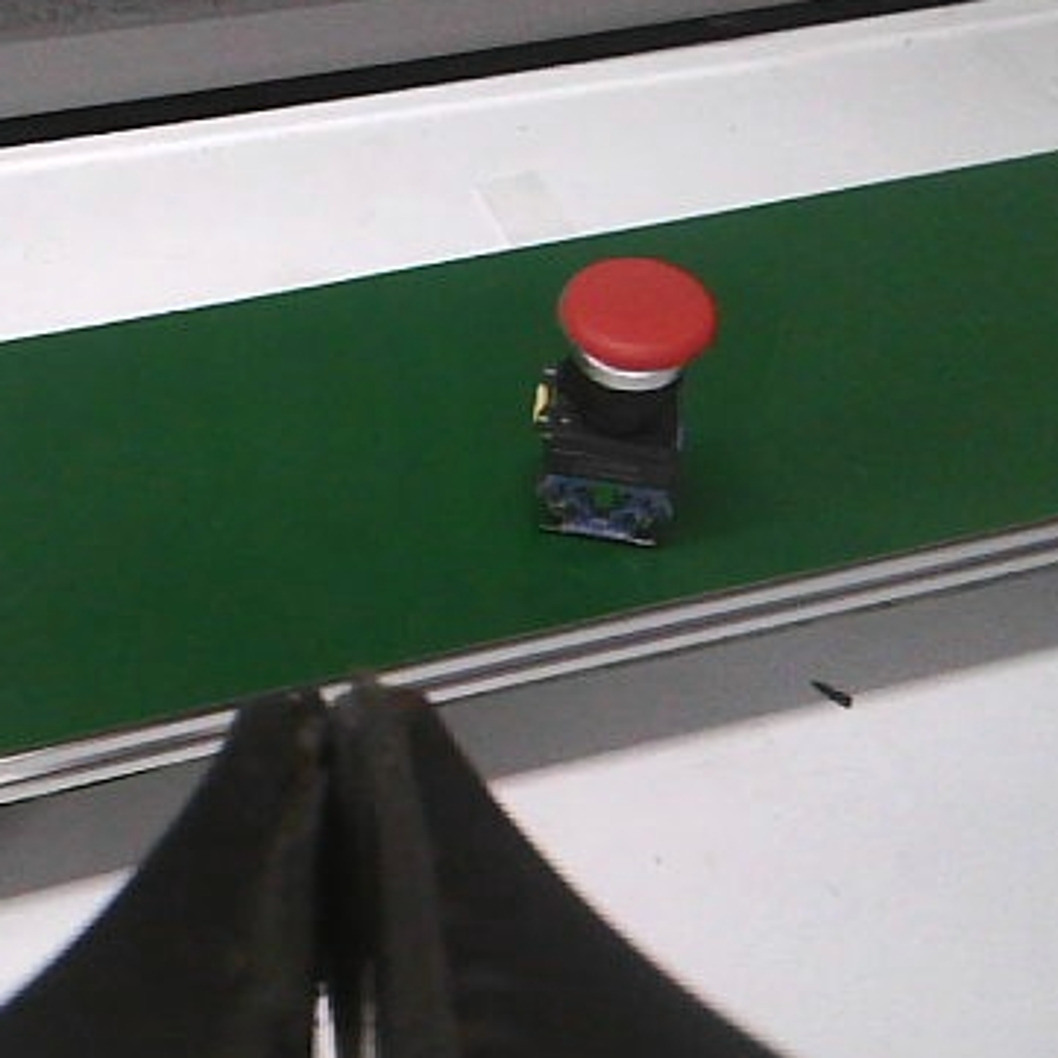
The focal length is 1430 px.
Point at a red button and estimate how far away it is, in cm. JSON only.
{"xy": [637, 315], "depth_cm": 35.8}
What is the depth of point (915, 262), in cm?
46.8
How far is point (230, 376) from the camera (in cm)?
44.0
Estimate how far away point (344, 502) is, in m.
0.405
